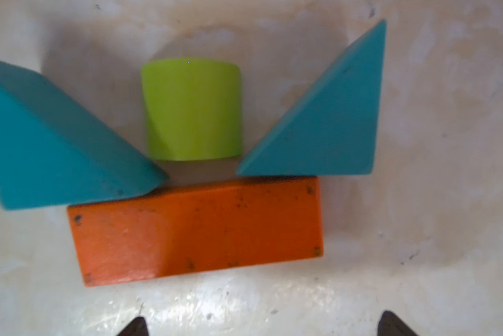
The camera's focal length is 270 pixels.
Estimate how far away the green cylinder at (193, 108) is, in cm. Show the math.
Physical size ≈ 3.3 cm
Opposite edges: (145, 111), (241, 107)
Apparent size = sqrt((241 - 145)^2 + (111 - 107)^2) = 96 px
Depth = focal length * physical size / apparent size = 270 * 3.3 / 96 = 9.3 cm
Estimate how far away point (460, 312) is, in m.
0.13
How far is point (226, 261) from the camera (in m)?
0.10
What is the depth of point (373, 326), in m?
0.12
